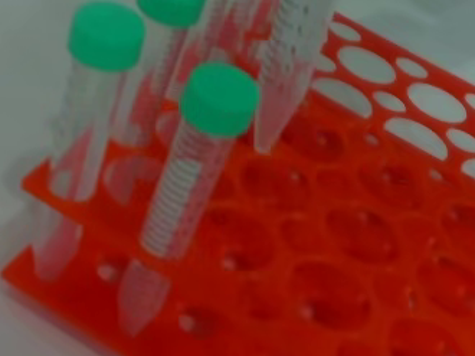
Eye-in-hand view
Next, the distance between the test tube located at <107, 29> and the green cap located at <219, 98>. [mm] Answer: 36 millimetres
